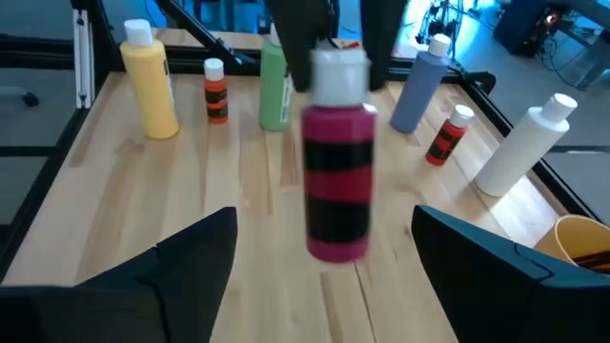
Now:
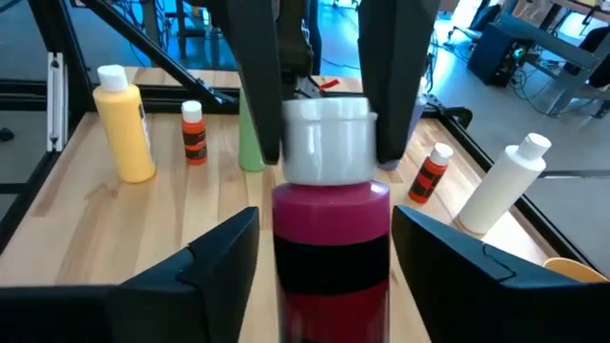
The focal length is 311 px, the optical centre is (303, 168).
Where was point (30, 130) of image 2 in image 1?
[56, 94]
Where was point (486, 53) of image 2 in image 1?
[515, 20]
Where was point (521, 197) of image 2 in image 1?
[540, 162]
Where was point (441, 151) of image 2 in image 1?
[461, 111]
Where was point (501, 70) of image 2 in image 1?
[530, 38]
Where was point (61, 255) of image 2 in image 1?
[97, 202]
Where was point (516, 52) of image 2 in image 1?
[548, 19]
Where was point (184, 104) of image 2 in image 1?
[206, 61]
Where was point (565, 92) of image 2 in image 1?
[598, 63]
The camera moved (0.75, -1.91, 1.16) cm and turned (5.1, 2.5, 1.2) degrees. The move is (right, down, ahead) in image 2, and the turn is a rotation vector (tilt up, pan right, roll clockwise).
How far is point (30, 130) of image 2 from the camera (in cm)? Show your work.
In image 1: (56, 94)
Lens distortion: small
With the camera's turn undone = (56, 94) rotated by (-5.1, -2.5, -1.2) degrees = (36, 126)
Disparity in x = 36 - 30 = 6 px, too small to triangulate
Depth ≈ 166.6 cm
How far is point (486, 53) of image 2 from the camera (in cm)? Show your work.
In image 1: (515, 20)
Lens distortion: small
With the camera's turn undone = (515, 20) rotated by (-5.1, -2.5, -1.2) degrees = (486, 52)
Disparity in y = 52 - 53 = -1 px, too small to triangulate
Depth ≈ 309.3 cm
